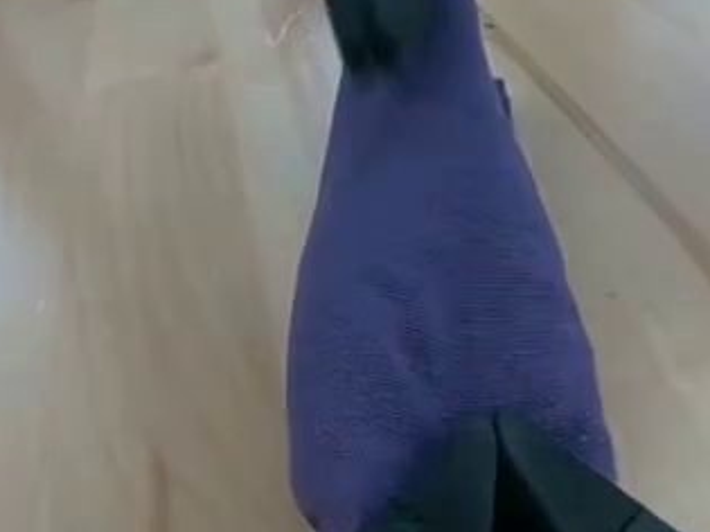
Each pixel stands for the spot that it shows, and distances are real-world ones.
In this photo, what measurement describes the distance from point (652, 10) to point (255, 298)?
129 mm

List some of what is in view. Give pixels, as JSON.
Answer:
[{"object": "towel", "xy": [429, 309]}]

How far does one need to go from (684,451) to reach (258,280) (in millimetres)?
79

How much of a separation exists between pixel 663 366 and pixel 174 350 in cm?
8.0

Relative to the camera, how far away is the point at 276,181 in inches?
6.34

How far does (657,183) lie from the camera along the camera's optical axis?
0.136 m

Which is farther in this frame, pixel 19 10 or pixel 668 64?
pixel 19 10

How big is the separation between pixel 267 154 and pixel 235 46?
0.190 feet

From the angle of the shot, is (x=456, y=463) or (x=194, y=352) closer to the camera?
(x=456, y=463)

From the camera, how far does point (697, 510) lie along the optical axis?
3.47 inches

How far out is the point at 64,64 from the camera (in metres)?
0.221

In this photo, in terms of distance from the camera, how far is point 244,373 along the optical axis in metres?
0.122

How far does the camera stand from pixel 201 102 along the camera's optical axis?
0.190 m

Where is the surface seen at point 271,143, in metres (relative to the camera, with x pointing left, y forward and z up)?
(0.019, 0.172, 0.028)

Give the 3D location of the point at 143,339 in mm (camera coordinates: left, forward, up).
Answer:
(37, 132, -13)

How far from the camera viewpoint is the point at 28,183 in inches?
6.89

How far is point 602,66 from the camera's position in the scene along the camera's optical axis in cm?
17.1

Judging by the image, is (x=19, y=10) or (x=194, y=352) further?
(x=19, y=10)
